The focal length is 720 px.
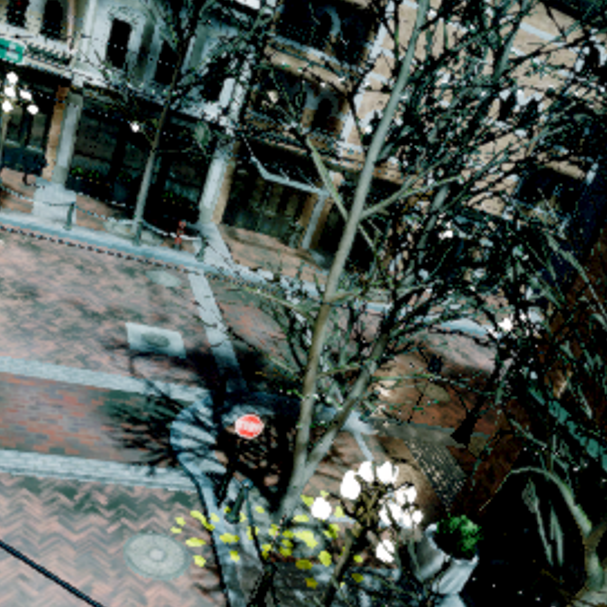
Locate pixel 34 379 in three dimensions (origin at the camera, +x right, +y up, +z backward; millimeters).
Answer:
(-5295, -1597, -14188)

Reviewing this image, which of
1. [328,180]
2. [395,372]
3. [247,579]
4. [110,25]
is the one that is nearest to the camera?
[328,180]

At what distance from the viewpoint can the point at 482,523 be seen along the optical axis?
12211 mm

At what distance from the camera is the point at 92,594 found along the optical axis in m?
9.72

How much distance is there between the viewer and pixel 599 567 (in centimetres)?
561

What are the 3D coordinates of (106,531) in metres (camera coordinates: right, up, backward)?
(-3.10, -3.65, -10.95)

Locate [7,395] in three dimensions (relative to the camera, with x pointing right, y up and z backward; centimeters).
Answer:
(-552, -180, -1341)

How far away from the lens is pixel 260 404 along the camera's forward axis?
16.3m

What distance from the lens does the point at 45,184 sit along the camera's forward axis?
81.3 ft

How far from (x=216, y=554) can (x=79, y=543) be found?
2.12m

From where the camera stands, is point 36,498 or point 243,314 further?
point 243,314

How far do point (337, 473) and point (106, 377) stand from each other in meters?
5.27

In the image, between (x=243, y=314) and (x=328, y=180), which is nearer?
(x=328, y=180)

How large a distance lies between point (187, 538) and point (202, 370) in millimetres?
5951

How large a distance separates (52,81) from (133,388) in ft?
43.1

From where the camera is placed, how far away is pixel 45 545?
33.7 feet

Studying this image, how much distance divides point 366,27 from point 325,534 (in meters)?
19.3

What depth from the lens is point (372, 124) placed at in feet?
91.3

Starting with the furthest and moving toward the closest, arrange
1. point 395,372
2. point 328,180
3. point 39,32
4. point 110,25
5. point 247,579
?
point 110,25 > point 39,32 > point 395,372 > point 247,579 > point 328,180

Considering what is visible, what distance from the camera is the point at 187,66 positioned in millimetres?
25065

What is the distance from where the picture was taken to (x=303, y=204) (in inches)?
1118

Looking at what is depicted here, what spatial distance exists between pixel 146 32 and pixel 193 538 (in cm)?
1792

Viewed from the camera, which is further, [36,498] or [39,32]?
[39,32]
